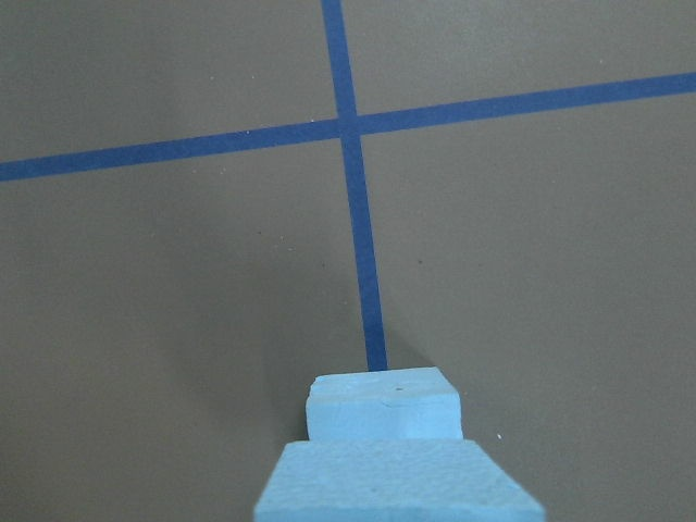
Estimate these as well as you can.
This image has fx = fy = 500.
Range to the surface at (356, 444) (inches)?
approx. 5.3 inches
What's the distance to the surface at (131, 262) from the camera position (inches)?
approx. 10.2 inches
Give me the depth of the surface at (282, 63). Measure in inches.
approx. 10.2 inches
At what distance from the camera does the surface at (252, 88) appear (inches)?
approx. 10.2 inches
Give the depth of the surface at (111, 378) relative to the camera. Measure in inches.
approx. 10.2 inches
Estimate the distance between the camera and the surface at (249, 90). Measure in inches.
approx. 10.2 inches
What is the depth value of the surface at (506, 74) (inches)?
approx. 10.1 inches
